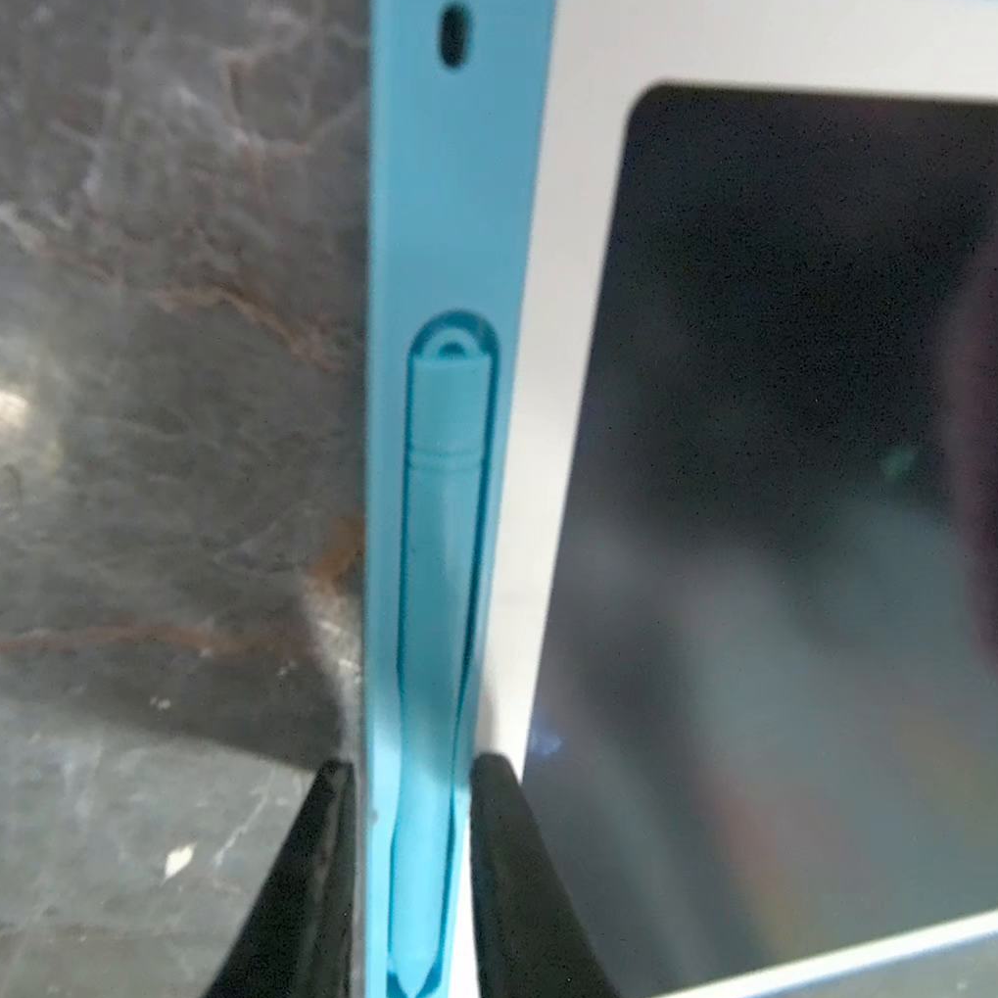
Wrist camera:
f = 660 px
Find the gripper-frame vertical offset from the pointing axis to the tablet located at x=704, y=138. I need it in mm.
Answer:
You'd move 83 mm up.
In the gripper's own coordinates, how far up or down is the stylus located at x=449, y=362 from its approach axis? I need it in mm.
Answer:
The gripper should go 61 mm up.
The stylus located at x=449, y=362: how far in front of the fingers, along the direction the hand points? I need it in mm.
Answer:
That'd be 7 mm.
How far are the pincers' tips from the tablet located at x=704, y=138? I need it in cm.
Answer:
It's 8.9 cm.
